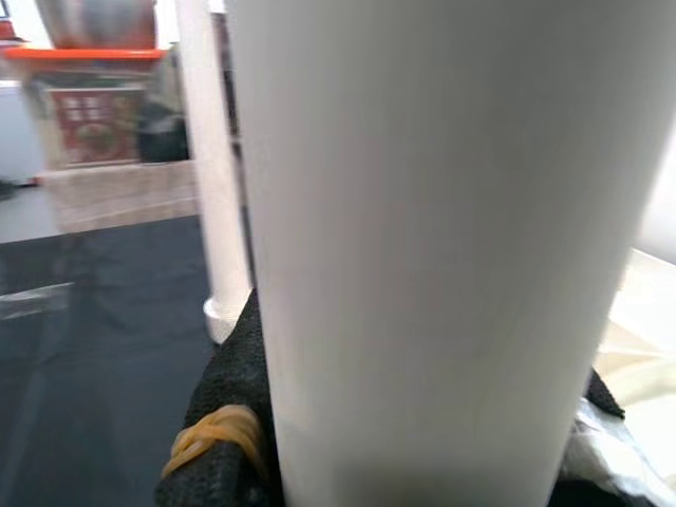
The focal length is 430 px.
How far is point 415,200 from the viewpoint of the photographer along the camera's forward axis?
5.8 cm

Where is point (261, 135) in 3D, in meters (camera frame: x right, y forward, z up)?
(-0.012, 0.063, 0.017)

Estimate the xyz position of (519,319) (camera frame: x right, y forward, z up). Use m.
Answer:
(0.025, 0.061, -0.010)

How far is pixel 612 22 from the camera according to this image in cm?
5.7

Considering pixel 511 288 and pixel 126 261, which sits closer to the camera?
pixel 511 288

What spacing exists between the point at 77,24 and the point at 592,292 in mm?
1260

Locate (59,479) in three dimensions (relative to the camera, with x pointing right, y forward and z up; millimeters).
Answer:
(-192, 286, -154)

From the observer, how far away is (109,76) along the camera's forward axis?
3.291 ft

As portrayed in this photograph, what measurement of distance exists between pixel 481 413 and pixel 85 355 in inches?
17.00

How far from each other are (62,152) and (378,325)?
3.947ft

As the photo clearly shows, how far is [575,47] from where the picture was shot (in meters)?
0.055

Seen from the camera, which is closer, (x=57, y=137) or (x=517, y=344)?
(x=517, y=344)

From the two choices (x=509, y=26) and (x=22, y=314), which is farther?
(x=22, y=314)

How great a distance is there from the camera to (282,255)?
6.5 centimetres

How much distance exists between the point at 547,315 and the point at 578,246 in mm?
11

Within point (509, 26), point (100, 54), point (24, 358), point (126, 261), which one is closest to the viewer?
point (509, 26)

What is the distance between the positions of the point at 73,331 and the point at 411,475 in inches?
18.19

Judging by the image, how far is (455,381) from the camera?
0.064m

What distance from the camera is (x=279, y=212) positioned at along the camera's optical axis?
0.064 metres

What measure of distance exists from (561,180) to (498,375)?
0.029 meters

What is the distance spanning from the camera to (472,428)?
6.6 centimetres

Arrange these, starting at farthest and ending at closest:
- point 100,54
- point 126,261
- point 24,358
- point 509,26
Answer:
point 100,54
point 126,261
point 24,358
point 509,26

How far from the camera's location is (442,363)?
6.4 centimetres
